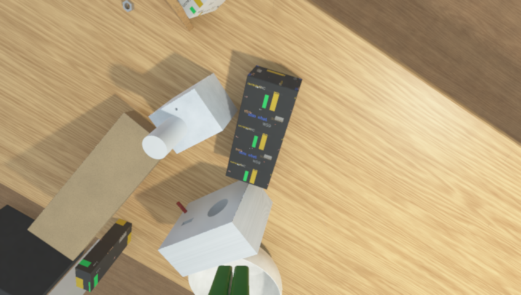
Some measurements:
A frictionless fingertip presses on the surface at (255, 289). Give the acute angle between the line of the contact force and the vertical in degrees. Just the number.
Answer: 50
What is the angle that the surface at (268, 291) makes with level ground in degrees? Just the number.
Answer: 57
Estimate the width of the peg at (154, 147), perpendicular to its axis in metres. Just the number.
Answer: 0.03
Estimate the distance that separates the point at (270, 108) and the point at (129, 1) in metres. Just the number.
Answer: 0.24
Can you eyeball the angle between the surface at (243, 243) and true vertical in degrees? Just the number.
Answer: 89
